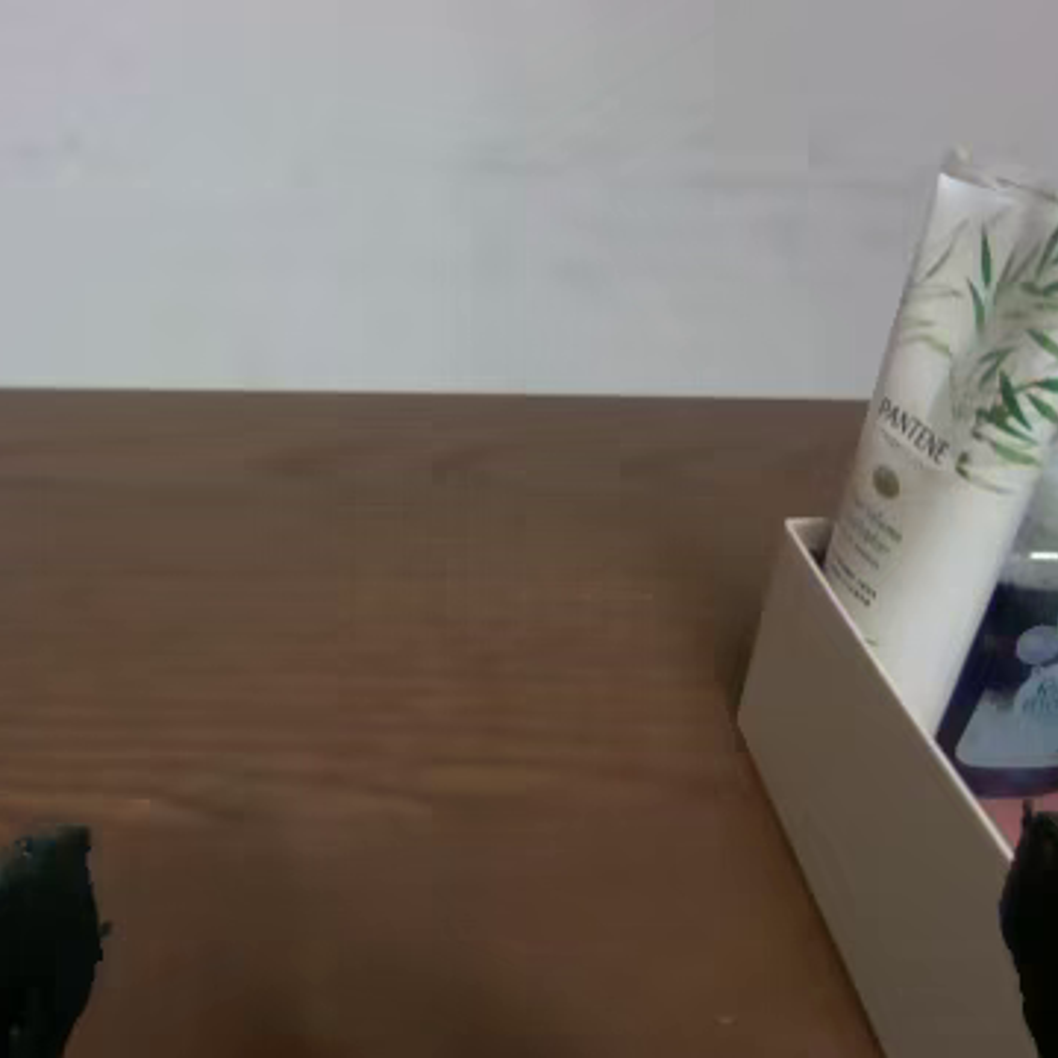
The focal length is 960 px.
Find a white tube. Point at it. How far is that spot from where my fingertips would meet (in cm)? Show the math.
Where the fingertips would meet: pixel (522, 868), depth ≈ 9.5 cm
White tube: pixel (1027, 248), depth ≈ 23.1 cm
Ahead = object depth - fingertip depth = 23.1 - 9.5 = 13.6 cm
Right of the fingertips ≈ 12.1 cm
Down from the fingertips ≈ -10.2 cm
Straight-line distance = sqrt(ahead^2 + right^2 + down^2) = sqrt(13.6^2 + 12.1^2 + (-10.2)^2) = 20.9 cm
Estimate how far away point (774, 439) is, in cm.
59.6
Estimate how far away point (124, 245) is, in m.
0.55
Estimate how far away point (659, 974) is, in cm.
27.6
